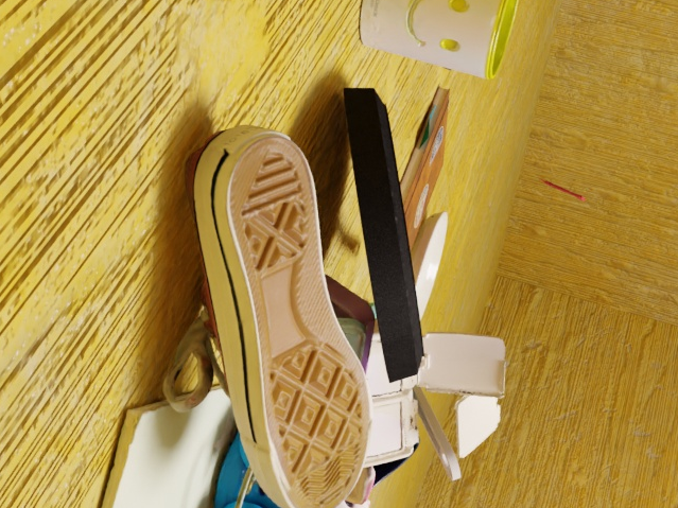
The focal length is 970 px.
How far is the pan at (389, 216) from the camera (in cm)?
81.2
